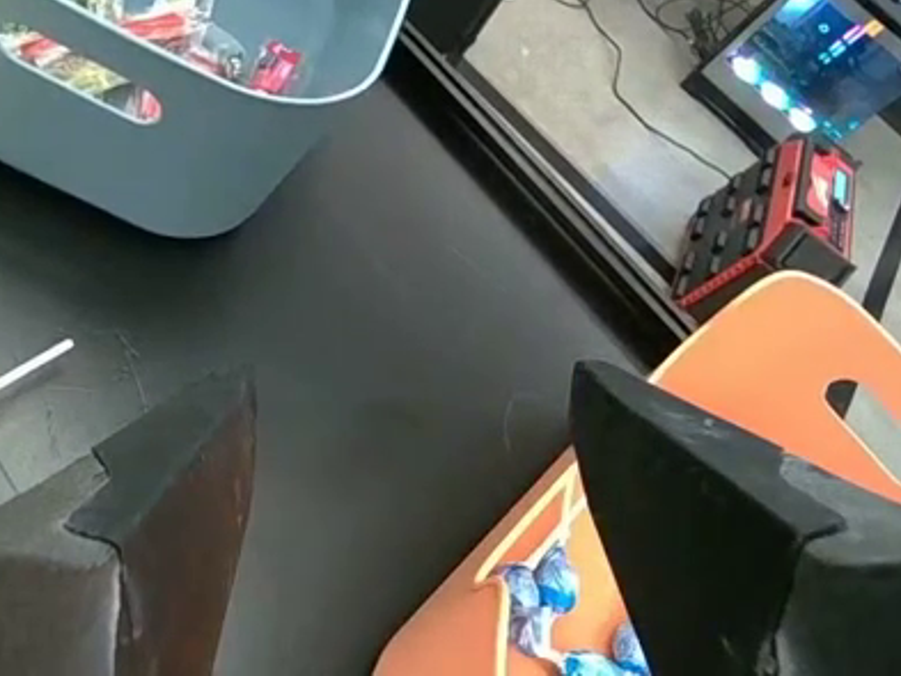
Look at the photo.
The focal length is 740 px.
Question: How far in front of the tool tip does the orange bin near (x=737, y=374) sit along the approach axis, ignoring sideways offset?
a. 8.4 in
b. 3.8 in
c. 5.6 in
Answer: a

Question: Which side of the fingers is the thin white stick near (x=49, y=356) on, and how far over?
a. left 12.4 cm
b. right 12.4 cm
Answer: a

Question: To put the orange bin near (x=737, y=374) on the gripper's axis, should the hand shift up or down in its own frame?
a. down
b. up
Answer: a

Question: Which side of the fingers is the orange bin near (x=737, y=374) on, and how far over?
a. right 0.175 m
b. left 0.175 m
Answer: a

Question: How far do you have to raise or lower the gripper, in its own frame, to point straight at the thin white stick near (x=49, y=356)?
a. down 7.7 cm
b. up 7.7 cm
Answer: a

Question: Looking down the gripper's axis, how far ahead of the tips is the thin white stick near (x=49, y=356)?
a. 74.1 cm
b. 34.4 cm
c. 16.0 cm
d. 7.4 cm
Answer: c

